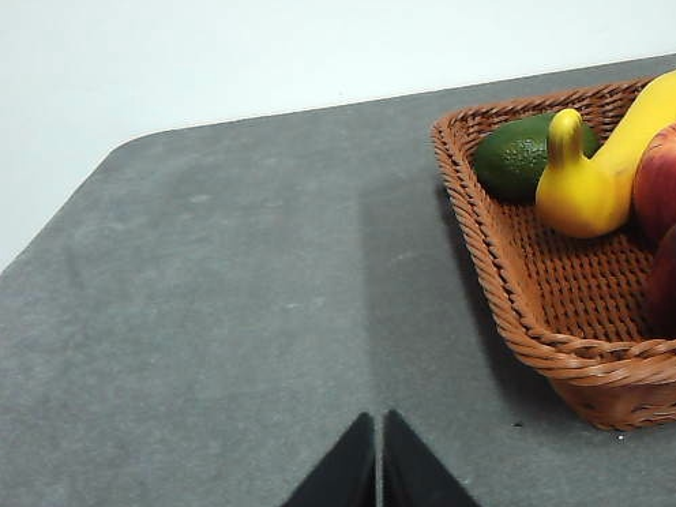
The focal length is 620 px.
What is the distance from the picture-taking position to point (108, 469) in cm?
29.3

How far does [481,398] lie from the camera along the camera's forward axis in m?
0.287

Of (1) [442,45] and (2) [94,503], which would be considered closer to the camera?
(2) [94,503]

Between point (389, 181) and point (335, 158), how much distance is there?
0.087 m

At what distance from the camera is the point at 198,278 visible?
0.433m

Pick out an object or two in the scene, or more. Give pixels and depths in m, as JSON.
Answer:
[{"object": "wicker basket", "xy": [588, 349], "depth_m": 0.212}]

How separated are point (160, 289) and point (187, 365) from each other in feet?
0.311

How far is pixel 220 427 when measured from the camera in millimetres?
304

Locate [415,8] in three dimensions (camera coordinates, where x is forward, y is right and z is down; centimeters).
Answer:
(68.0, 8.4, -26.4)

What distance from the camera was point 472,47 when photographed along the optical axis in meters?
0.701

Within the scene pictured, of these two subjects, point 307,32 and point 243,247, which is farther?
point 307,32

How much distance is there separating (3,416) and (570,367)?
0.967ft

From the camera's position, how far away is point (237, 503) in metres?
0.262

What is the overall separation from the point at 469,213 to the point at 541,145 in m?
0.118

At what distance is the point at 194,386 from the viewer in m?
0.334

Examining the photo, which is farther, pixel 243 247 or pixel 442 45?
pixel 442 45

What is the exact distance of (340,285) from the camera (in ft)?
1.298

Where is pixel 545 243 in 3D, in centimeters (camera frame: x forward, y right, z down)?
(37.8, 12.9, -0.6)
